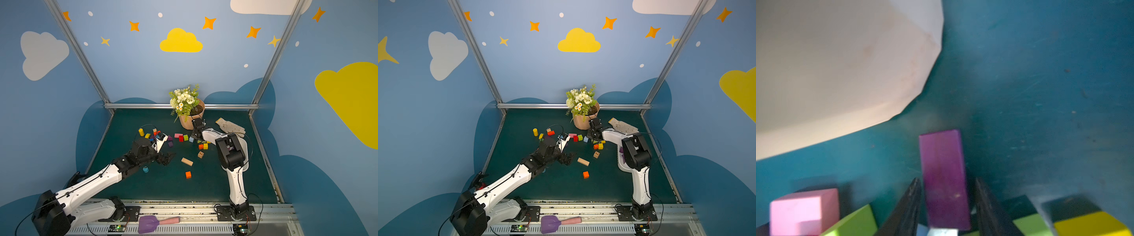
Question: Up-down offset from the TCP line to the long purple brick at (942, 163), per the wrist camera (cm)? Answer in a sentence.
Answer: The tool-frame vertical offset from the gripper line to the long purple brick at (942, 163) comes out to 2.0 centimetres up.

